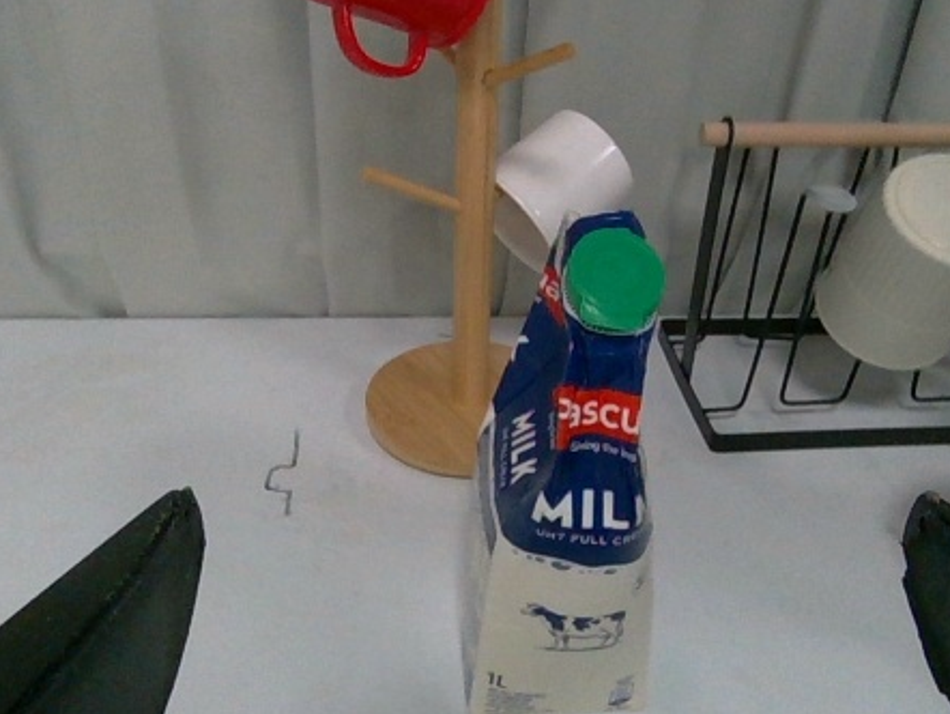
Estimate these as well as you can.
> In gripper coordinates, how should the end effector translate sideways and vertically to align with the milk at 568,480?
Move 2.5 centimetres to the right and 11.0 centimetres down.
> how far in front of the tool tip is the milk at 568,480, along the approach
Roughly 13.1 centimetres.
